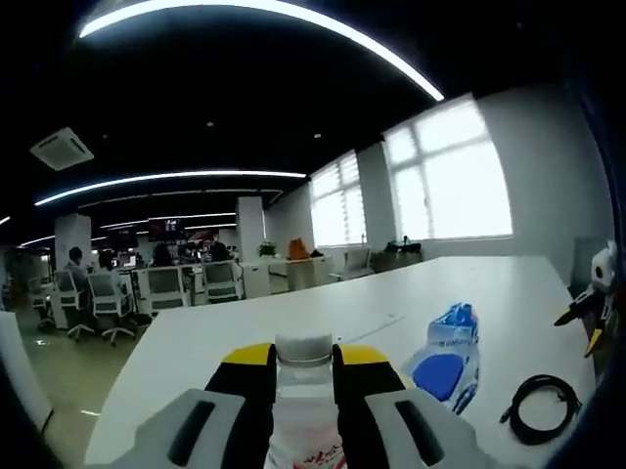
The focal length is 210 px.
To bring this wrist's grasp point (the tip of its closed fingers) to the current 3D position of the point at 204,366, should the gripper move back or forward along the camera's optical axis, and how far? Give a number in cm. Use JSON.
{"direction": "forward", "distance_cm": 21.6}

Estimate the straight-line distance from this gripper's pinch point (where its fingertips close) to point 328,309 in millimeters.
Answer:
609

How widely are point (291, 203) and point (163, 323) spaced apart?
556.4 cm

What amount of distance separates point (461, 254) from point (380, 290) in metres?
1.906

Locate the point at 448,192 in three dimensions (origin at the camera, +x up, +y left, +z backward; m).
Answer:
(0.709, -1.780, -2.164)

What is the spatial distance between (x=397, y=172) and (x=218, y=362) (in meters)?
3.320

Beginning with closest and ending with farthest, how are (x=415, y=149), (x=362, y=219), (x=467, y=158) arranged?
(x=467, y=158), (x=415, y=149), (x=362, y=219)

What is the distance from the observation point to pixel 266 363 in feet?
0.287

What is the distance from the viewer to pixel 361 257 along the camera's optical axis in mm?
2883

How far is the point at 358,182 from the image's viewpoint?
3.756 m

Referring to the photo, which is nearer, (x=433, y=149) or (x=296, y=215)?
(x=433, y=149)

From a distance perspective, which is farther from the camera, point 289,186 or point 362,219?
point 289,186

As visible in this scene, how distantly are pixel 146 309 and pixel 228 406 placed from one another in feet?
12.226

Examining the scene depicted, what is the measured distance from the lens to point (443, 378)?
211mm

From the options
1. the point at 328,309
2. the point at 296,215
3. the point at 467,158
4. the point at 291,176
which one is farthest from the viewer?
the point at 296,215

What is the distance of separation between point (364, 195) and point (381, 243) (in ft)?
3.120

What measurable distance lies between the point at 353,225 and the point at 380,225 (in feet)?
2.421

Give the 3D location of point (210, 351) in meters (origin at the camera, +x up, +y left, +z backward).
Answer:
(-0.247, 0.237, -0.414)

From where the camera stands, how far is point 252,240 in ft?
18.391

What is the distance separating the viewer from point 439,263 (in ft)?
4.583

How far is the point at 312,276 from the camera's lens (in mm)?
3523

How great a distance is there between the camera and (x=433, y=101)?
77.62 inches

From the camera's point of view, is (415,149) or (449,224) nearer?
(449,224)

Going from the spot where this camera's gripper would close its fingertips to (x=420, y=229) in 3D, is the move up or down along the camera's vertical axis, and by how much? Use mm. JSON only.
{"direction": "up", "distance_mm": 322}

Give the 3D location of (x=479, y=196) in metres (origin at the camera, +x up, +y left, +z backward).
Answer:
(0.600, -1.985, -1.763)

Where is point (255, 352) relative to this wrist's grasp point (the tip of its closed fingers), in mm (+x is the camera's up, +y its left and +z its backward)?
(-4, 26, 27)

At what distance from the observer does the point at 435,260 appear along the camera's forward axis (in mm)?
1575
